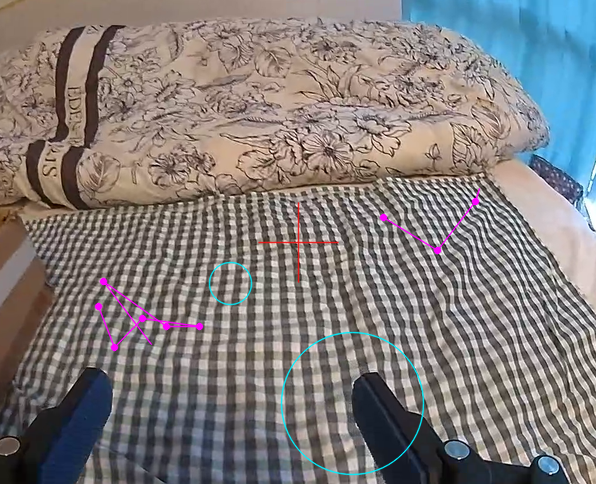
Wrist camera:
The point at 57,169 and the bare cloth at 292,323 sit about 0.52 m from each other.
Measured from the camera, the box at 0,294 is 0.29 m away.
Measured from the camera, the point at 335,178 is 0.62 m away.
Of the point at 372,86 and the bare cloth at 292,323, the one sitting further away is the point at 372,86.
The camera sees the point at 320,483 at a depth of 0.24 m.
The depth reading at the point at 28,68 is 0.68 m.
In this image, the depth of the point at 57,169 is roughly 0.55 m.
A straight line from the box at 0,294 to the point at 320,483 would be 0.37 m long.
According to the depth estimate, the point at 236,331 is 0.38 m from the camera.
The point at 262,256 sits 0.49 m from the camera.
